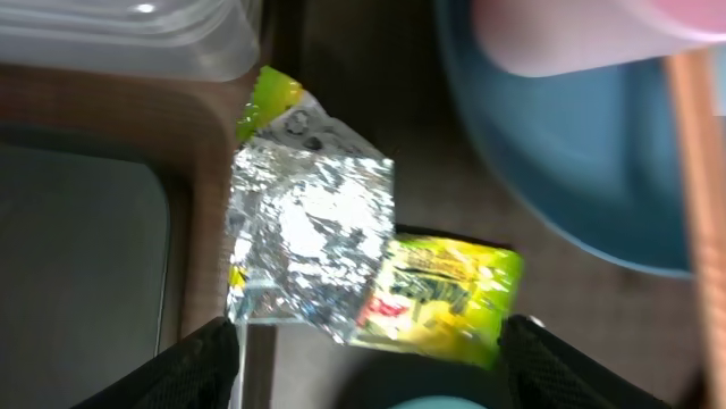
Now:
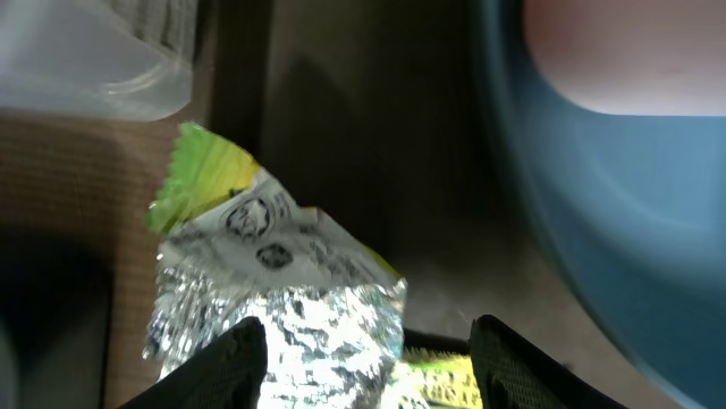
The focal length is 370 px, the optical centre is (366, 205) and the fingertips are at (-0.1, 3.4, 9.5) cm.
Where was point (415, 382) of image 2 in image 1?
[403, 255]
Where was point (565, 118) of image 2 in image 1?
[499, 83]
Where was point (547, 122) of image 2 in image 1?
[486, 82]
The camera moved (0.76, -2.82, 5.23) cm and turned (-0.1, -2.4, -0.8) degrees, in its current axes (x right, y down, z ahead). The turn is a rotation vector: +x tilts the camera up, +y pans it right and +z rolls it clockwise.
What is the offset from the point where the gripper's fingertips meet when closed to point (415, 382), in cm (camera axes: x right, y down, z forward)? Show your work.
In image 1: (403, 255)
Lens distortion: small
Corrected for the turn = (403, 255) rotated by (0.1, 2.4, 0.8) degrees = (418, 255)
Parallax in y = 255 − 382 = -127 px
Pixels from centre = 255 − 205 = 50 px
Depth = (focal length × move down − pixels from centre × move ahead) / parallax = (370 × (-2.82) − 50 × 5.23) / (-127) = (-1043.4 − 261.5) / (-127) = -1304.9 / (-127) = 10.3 cm
Right of the camera = (x − centre x) × depth / focal length = (415 − 366) × 10.3 / 370 = 1.4 cm
Down from the camera = (y − centre y) × depth / focal length = (382 − 205) × 10.3 / 370 = 4.9 cm
Offset = (right, down, depth) − fingertips = (1.4, 4.9, 10.3) − (-0.1, 3.4, 9.5) = (1.5, 1.5, 0.8) cm
Between the fingers? maybe
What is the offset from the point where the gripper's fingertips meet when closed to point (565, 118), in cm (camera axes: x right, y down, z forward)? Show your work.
In image 1: (499, 83)
Lens distortion: small
Corrected for the turn = (499, 83) rotated by (0.1, 2.4, 0.8) degrees = (519, 82)
Parallax in x = 519 − 565 = -46 px
Pixels from centre = 519 − 366 = 153 px
Depth = (focal length × move right − pixels from centre × move ahead) / parallax = (370 × 0.76 − 153 × 5.23) / (-46) = (281.2 − 800.19) / (-46) = -518.99 / (-46) = 11.3 cm
Right of the camera = (x − centre x) × depth / focal length = (565 − 366) × 11.3 / 370 = 6.1 cm
Down from the camera = (y − centre y) × depth / focal length = (118 − 205) × 11.3 / 370 = -2.7 cm
Offset = (right, down, depth) − fingertips = (6.1, -2.7, 11.3) − (-0.1, 3.4, 9.5) = (6.2, -6.1, 1.8) cm
Between the fingers? no
